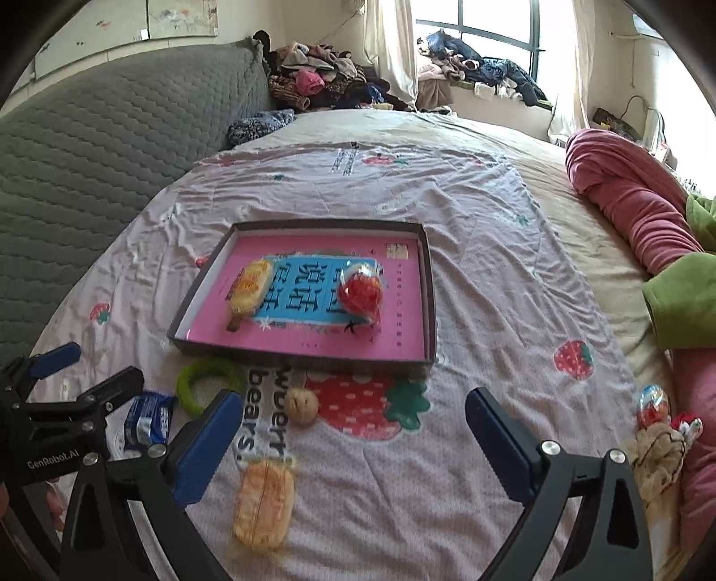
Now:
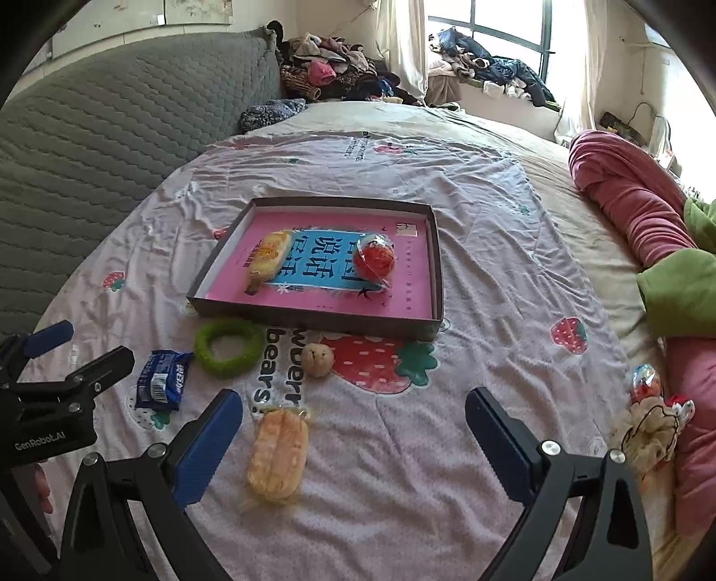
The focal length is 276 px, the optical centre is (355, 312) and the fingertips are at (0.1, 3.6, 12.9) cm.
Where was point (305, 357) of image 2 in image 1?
[287, 405]
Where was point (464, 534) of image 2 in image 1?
[457, 579]
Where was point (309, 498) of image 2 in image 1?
[297, 548]
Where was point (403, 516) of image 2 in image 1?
[393, 565]
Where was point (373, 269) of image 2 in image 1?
[359, 304]
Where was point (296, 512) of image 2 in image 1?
[284, 562]
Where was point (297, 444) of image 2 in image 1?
[281, 498]
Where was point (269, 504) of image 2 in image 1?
[257, 554]
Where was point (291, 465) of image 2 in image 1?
[276, 518]
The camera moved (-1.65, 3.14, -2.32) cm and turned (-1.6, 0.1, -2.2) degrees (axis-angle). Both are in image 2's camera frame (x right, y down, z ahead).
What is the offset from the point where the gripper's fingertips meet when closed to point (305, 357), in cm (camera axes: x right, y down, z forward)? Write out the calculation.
Same point in image 1: (287, 405)
Lens distortion: too large to triangulate
Estimated depth ≈ 25.9 cm
Right of the camera = (x − centre x) × depth ÷ focal length = (305 − 355) × 25.9 ÷ 276 = -4.7 cm
Down from the camera = (y − centre y) × depth ÷ focal length = (357 − 312) × 25.9 ÷ 276 = 4.2 cm
Offset = (right, down, depth) − fingertips = (-4.7, 4.2, 25.9) − (0.1, 3.6, 12.9) = (-4.8, 0.6, 13.0) cm
Between the fingers? no
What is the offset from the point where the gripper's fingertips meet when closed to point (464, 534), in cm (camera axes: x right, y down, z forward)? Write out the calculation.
Same point in image 1: (457, 579)
Lens distortion: too large to triangulate
Estimated depth ≈ 15.7 cm
Right of the camera ≈ 9.0 cm
Down from the camera ≈ 18.3 cm
Offset = (right, down, depth) − fingertips = (9.0, 18.3, 15.7) − (0.1, 3.6, 12.9) = (8.9, 14.7, 2.8) cm
Between the fingers? no
